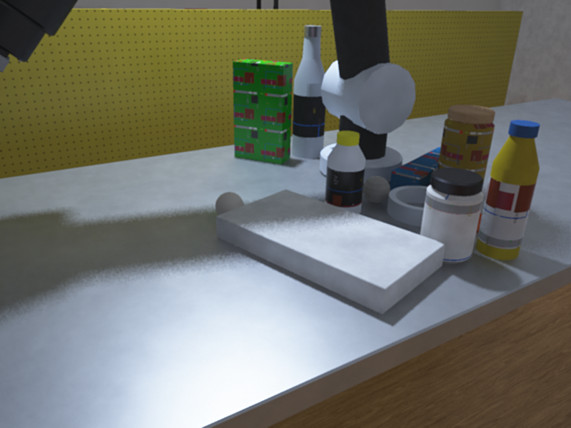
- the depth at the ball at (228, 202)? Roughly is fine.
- About 651 mm.
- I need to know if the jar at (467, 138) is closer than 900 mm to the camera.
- Yes.
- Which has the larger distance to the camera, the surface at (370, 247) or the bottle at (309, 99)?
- It would be the bottle at (309, 99).
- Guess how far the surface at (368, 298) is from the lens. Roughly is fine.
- Somewhere near 488 mm.
